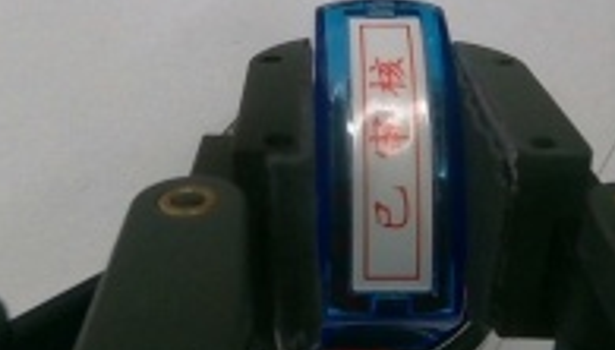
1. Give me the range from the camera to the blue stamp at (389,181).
Roughly 10.1 cm.
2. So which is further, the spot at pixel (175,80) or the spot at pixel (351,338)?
The spot at pixel (175,80) is the farther one.
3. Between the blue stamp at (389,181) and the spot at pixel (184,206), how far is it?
Just about 3.3 cm.
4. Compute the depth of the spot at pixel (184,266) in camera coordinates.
The camera is 6.9 cm from the spot at pixel (184,266).
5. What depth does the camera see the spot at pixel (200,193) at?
Around 8.2 cm.
